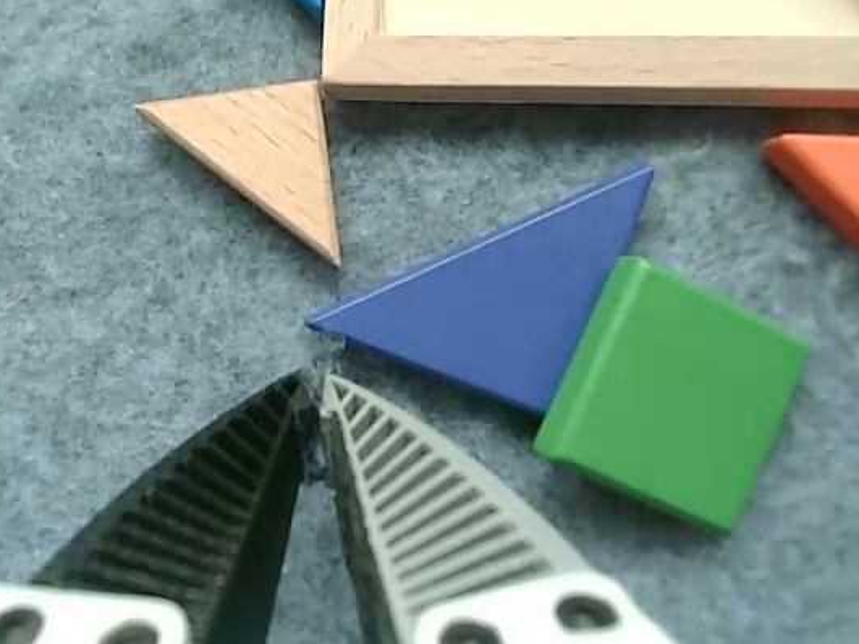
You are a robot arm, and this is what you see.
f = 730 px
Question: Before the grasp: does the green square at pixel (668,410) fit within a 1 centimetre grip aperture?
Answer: No

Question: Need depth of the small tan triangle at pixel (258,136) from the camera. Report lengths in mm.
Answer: Somewhere near 133 millimetres.

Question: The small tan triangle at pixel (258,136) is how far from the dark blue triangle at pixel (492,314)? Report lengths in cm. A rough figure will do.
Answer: I get 5 centimetres.

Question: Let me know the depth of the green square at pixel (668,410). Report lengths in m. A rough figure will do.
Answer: Roughly 0.12 metres from the viewpoint.

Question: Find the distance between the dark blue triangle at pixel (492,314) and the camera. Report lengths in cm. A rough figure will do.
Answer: It's 13 centimetres away.

